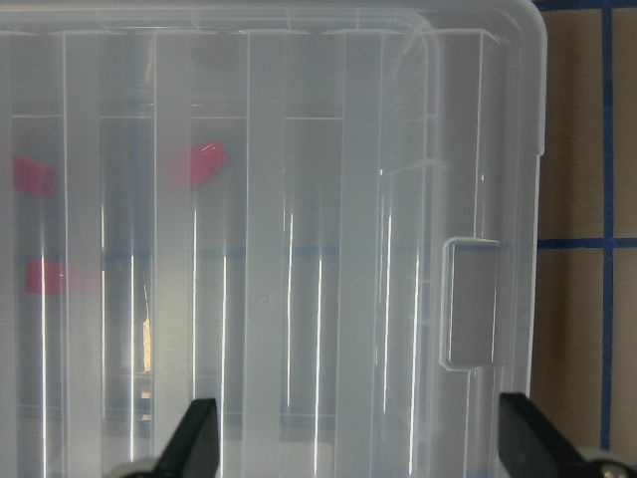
[request] I want to know how far the spot at x=544, y=367 is from the camera.
A: 6.9 inches B: 18.7 inches C: 11.3 inches D: 4.2 inches
[reply] B
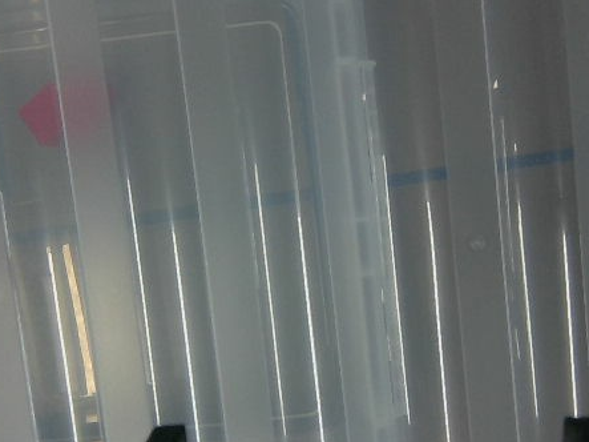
[request] I want to know how far the spot at x=467, y=5 is from the camera.
A: 11.5 inches B: 20.0 inches
[reply] A
